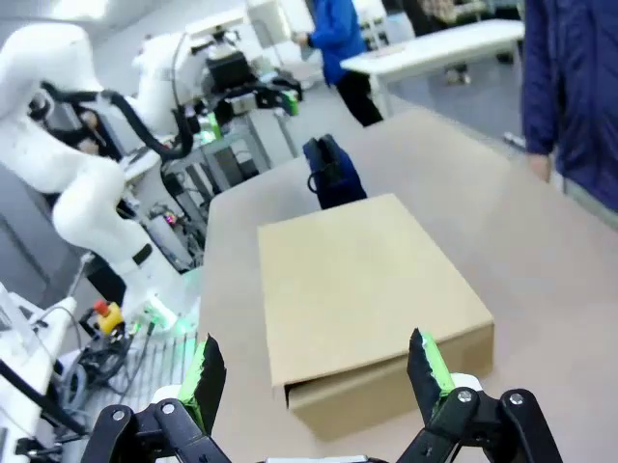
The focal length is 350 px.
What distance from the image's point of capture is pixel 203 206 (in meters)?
2.414

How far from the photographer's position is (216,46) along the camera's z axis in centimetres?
43.3

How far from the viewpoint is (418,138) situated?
2.447ft

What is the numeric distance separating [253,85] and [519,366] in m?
0.465

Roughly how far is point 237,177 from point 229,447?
221.2cm

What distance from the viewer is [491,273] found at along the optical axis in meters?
0.390

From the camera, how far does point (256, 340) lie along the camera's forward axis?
1.498 ft

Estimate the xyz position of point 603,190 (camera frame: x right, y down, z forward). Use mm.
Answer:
(473, -79, 418)

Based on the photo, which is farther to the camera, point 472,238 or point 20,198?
point 20,198

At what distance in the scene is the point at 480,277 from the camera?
393 millimetres

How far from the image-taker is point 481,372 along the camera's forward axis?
294 millimetres

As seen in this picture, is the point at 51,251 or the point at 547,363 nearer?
the point at 547,363

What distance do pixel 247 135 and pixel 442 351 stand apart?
2.205 m

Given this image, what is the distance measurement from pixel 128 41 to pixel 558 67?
19.373ft

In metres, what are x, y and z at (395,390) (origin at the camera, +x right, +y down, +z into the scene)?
(0.073, 0.128, 0.275)

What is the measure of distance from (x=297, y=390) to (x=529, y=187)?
0.460m

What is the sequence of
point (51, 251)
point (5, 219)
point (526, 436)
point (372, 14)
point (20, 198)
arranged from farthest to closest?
point (372, 14) > point (51, 251) > point (20, 198) > point (5, 219) > point (526, 436)

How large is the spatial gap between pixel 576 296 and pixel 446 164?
14.60 inches

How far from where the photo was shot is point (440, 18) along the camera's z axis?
3.057 metres

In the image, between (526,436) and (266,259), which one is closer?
(526,436)

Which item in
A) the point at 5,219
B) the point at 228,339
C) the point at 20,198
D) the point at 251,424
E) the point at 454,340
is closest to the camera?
the point at 454,340

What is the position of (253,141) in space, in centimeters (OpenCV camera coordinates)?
(-37.7, -66.2, 228.5)

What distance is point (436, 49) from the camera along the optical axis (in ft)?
4.861
